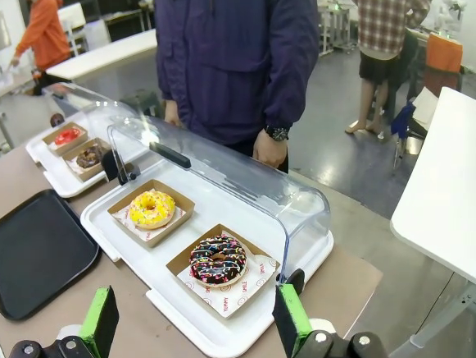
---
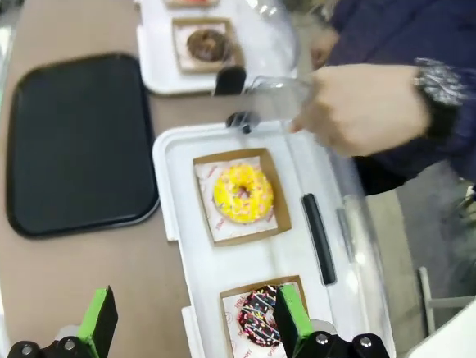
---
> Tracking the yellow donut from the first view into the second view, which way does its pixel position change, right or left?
right
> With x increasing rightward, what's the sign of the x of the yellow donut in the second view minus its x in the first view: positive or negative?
positive
